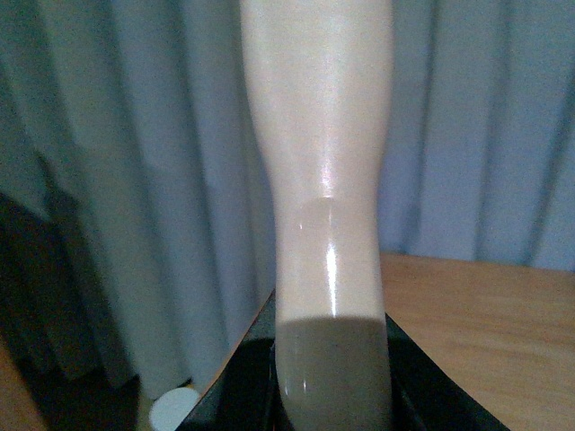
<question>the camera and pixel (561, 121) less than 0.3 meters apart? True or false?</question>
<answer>False</answer>
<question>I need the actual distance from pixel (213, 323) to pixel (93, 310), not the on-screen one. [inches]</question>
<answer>11.8 inches</answer>
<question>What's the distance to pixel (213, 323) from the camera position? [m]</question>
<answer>0.704 meters</answer>
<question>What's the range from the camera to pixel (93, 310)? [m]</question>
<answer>0.793 meters</answer>
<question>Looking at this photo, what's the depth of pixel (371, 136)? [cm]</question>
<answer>8.0 centimeters</answer>
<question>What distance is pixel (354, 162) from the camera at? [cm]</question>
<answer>7.7 centimeters</answer>
